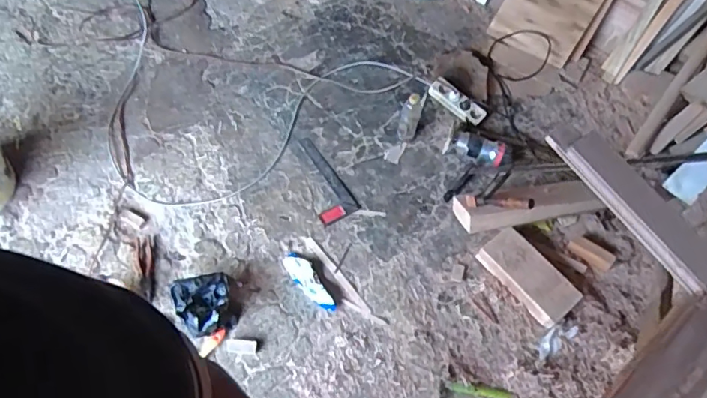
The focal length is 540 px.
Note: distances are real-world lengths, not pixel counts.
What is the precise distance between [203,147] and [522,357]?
107.8cm

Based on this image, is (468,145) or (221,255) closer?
(221,255)

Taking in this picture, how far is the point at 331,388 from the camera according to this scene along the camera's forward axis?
1.343 meters

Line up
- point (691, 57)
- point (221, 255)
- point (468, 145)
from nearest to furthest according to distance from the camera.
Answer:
point (221, 255), point (468, 145), point (691, 57)

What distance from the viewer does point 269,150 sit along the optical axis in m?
1.652

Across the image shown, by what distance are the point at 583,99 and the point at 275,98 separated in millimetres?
1057

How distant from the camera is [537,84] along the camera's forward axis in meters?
1.889

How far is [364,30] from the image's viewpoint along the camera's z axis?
6.442 ft

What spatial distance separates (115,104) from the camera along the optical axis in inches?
65.83

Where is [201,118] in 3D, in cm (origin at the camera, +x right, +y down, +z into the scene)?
(-48.1, -25.6, 167.7)

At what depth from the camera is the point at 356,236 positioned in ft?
5.063

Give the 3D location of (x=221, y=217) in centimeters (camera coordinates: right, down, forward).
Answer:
(-37.7, 5.3, 152.4)

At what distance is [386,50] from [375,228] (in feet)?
2.339

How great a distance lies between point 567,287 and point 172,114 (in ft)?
4.149

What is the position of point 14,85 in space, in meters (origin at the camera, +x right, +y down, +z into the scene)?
(-1.086, -0.365, 1.674)

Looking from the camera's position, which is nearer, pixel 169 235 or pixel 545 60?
pixel 169 235

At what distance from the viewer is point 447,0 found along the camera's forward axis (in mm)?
2096

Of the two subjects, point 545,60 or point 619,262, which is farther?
point 545,60

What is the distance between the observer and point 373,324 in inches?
55.95

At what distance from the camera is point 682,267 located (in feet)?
2.460

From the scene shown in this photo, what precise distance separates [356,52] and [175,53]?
24.54 inches

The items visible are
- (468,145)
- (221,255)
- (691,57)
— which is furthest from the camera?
(691,57)

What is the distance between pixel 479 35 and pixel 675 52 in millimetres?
645
